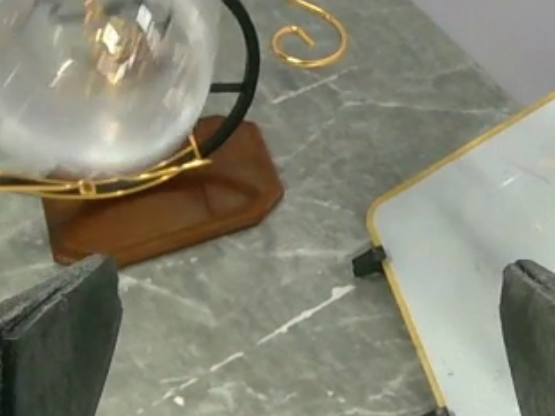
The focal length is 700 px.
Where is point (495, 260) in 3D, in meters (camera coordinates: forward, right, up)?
(0.546, 0.173, -0.042)

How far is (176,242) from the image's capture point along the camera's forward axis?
2.115 ft

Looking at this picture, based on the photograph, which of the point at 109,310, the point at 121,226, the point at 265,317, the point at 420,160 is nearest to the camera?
the point at 109,310

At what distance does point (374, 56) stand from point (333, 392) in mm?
385

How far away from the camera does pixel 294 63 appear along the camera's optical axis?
76.2cm

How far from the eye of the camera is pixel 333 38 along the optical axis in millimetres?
792

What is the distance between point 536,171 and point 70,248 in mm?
408

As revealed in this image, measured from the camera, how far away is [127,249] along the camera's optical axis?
25.13 inches

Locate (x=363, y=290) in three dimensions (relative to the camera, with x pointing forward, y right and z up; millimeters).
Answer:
(620, 77, -73)

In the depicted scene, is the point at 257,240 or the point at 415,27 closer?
the point at 257,240

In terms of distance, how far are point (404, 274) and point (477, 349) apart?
8.9 centimetres

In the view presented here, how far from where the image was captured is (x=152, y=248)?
64.1cm

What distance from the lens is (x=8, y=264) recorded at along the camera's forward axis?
650 millimetres

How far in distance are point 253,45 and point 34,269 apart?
0.283m

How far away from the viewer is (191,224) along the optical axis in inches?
25.51

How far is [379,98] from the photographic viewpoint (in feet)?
2.431

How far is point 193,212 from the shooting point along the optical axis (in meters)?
0.655

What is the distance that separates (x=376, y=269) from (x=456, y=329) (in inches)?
3.75

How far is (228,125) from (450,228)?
21.8 cm

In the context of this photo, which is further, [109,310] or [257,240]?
[257,240]

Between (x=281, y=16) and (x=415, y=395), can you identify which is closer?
(x=415, y=395)

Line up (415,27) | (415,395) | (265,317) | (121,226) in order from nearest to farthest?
(415,395)
(265,317)
(121,226)
(415,27)

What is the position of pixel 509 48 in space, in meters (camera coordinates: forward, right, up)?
(0.706, 0.241, 0.166)
